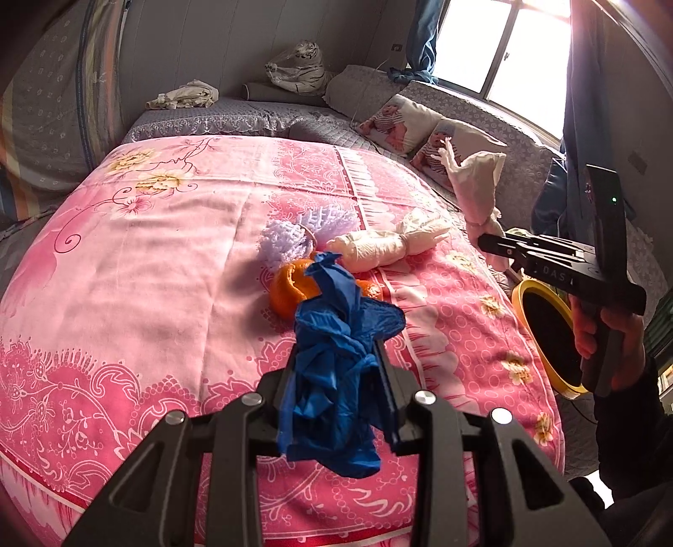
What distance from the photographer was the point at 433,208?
444mm

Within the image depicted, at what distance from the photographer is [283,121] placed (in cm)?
124.4

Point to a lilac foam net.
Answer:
(286, 244)

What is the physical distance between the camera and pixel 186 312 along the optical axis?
7.50 inches

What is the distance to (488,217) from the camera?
0.666ft

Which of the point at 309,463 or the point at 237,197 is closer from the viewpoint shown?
the point at 309,463

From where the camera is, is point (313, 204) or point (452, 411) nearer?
point (452, 411)

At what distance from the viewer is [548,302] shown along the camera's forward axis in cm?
44.9

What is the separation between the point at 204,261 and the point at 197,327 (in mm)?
78

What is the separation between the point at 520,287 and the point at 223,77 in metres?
2.366

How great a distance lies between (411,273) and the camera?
303 mm

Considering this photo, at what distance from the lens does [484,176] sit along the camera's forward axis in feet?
0.512

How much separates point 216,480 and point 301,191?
37.5 cm

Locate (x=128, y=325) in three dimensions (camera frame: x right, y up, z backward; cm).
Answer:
(-17.5, -3.3, -16.3)

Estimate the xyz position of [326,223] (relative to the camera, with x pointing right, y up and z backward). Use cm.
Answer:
(-1.2, 7.0, -28.2)

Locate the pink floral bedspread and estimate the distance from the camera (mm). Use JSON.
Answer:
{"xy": [147, 274], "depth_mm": 202}

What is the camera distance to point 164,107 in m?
1.085

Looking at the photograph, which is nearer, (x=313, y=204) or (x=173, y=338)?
(x=173, y=338)

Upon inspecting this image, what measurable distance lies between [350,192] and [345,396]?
0.366 m
